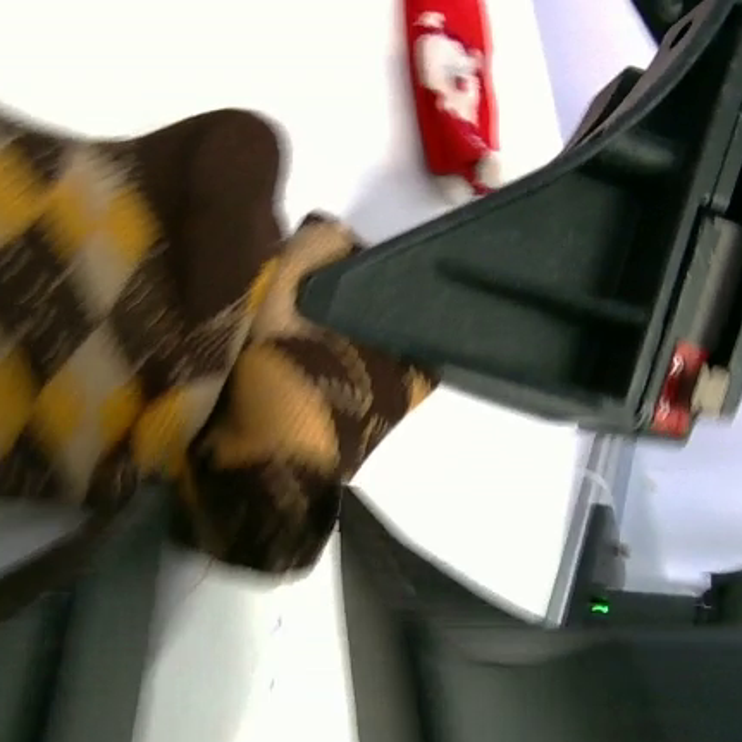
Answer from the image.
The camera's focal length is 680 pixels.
Q: Which direction and how far sideways to align the fingertips with the red sock @ [445, 30]?
A: 7.8 centimetres to the right
Q: How much more must the gripper move forward for its fingers to be level with the red sock @ [445, 30]?
A: 24.2 centimetres
